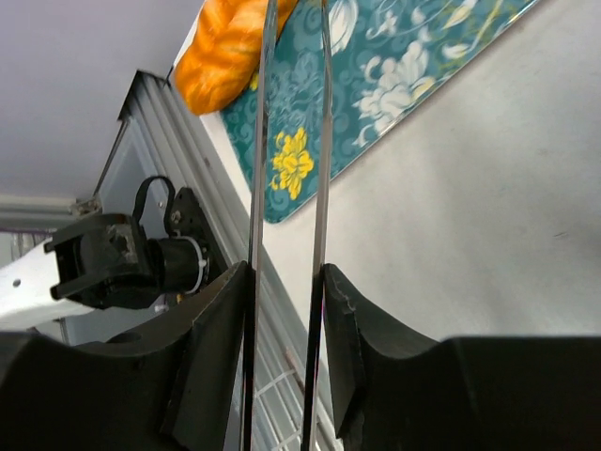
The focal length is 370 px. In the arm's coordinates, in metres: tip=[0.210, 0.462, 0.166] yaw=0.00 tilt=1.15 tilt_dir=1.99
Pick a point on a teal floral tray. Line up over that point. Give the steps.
Teal floral tray: pixel (397, 49)
Where the gripper would land: (431, 270)
Offset right in the picture: about -0.015 m
Offset up in the picture: about 0.164 m
Picture right, in the arm's axes = (cos(yaw), sin(yaw)) = (cos(0.00), sin(0.00)) = (1.000, 0.000)
Picture up, in the arm's axes = (-sin(yaw), cos(yaw)) = (0.000, 1.000)
Move = offset right * picture right + offset up * picture up = -0.015 * (1.000, 0.000) + 0.164 * (0.000, 1.000) = (-0.015, 0.164) m
Target = tip + move = (0.210, 0.462) + (-0.015, 0.164) = (0.195, 0.626) m
Length of the move = sqrt((-0.015)^2 + 0.164^2) = 0.165 m
Already lined up (within 0.02 m)? 0.165 >= 0.02, so no
